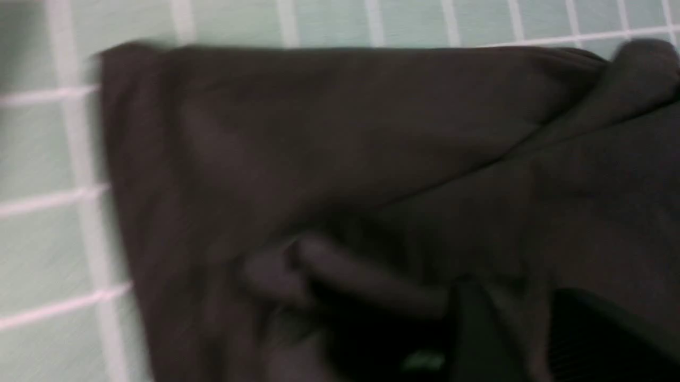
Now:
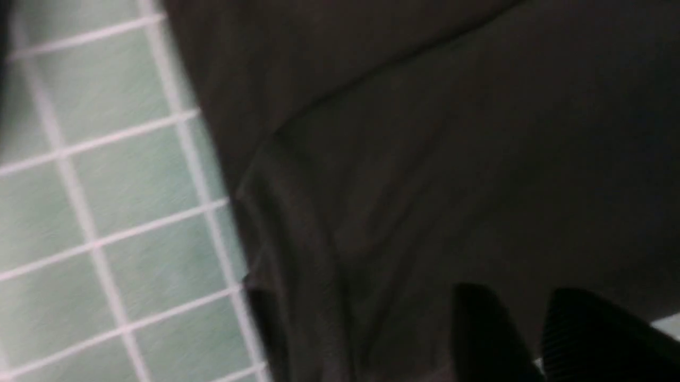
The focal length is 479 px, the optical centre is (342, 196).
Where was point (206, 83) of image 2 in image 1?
[144, 251]
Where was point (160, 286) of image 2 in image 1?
out of view
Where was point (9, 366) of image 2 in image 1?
out of view
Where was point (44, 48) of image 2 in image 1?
out of view
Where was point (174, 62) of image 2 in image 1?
[112, 228]
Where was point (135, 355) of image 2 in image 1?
out of view
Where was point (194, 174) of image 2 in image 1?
[117, 347]
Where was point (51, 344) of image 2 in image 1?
out of view
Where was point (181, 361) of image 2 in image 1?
out of view
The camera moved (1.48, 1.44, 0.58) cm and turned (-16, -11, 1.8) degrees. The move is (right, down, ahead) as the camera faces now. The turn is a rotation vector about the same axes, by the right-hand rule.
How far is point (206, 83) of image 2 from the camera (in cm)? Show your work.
In image 1: (144, 251)
Lens distortion: small
Without the rotation = (144, 251) rotated by (16, 11, -1.8) degrees = (244, 121)
Disparity in x = 244 - 206 = 38 px
Pixels from centre = 244 - 342 = -98 px
Depth = (focal length × move right - pixels from centre × move ahead) / disparity = (479 × 1.48 - (-98) × 0.58) / 38 = (708.92 - (-56.84)) / 38 = 765.76 / 38 = 20.2 cm
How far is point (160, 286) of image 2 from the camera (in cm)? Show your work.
In image 1: out of view, so can't triangulate
Depth ≈ 21.1 cm
